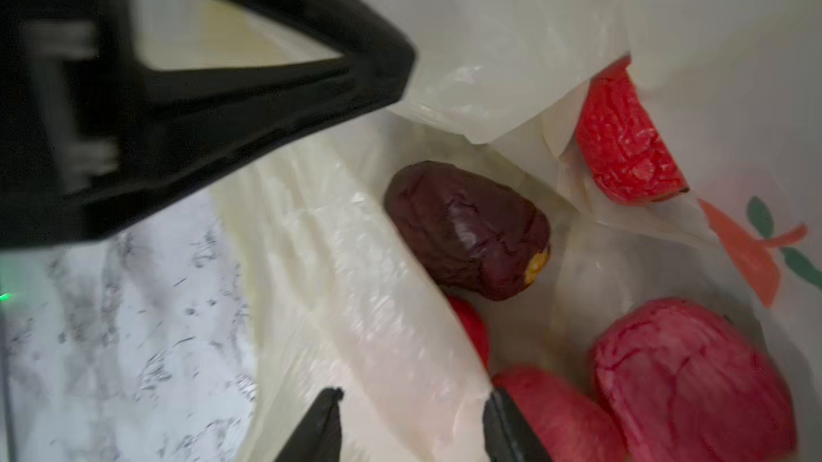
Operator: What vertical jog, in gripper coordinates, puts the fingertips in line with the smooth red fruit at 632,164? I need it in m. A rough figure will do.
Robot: 0.03 up
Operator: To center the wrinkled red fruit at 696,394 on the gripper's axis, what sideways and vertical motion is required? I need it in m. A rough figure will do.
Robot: 0.10 to the right; 0.03 down
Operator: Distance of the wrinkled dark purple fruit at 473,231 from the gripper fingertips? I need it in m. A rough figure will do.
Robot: 0.09
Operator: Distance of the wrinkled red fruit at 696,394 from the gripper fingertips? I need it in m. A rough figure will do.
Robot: 0.11
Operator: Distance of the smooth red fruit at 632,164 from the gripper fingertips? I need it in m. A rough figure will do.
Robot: 0.14
